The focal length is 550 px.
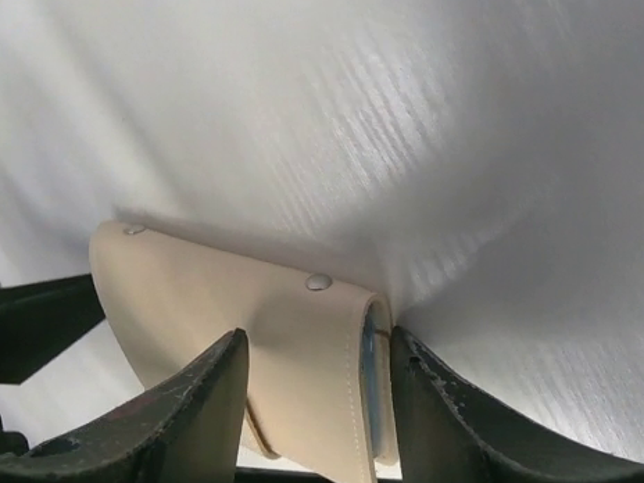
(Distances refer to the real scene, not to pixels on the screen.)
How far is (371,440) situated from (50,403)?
0.30 metres

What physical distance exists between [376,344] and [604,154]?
0.07 meters

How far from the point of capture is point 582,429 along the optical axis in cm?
13.0

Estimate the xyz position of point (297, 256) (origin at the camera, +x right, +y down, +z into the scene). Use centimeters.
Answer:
(-0.7, 0.4, 15.2)

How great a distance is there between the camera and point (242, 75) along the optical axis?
130 millimetres

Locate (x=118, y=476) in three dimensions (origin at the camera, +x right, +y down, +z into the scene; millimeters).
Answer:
(-22, 26, 59)

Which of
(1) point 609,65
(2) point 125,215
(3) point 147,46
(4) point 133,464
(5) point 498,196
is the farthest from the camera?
(2) point 125,215

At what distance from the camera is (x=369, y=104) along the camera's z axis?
0.378 feet

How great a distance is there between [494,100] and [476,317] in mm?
53

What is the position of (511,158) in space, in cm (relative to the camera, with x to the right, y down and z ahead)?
(3.7, -1.6, 10.5)

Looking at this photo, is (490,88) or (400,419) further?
(400,419)

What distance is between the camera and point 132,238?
0.584ft

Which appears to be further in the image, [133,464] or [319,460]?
[319,460]

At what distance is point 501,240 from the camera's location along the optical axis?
0.377 feet

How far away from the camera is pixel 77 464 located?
61mm

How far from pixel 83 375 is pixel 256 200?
8.26 inches

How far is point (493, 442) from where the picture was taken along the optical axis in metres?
0.07

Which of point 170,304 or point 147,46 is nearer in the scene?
point 147,46

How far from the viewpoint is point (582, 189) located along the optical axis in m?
0.10

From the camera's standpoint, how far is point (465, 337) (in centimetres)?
13.5

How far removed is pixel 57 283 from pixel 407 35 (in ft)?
0.50

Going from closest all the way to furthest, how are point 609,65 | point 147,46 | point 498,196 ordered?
point 609,65, point 498,196, point 147,46
